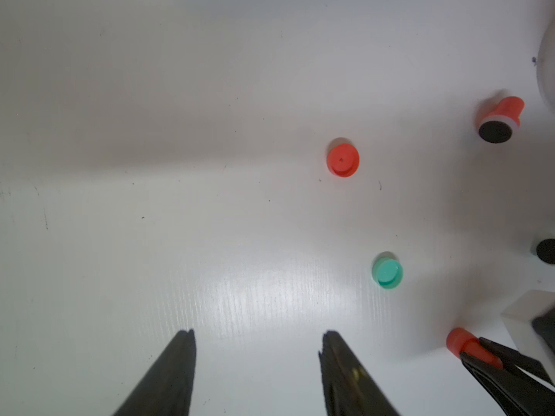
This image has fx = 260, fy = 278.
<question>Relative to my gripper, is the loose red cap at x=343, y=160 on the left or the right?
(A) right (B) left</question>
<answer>A</answer>
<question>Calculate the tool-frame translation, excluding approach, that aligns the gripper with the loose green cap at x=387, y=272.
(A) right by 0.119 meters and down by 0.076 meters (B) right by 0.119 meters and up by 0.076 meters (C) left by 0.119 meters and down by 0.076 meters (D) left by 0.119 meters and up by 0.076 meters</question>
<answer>A</answer>
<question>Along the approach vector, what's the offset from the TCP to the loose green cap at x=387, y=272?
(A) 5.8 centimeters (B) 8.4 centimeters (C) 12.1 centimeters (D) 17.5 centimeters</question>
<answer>C</answer>
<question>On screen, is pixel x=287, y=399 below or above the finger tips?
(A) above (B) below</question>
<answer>B</answer>
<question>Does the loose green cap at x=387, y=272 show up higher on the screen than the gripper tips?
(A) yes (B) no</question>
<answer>A</answer>
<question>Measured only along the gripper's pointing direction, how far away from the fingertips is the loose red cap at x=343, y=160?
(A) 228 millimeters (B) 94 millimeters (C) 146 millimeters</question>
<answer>C</answer>
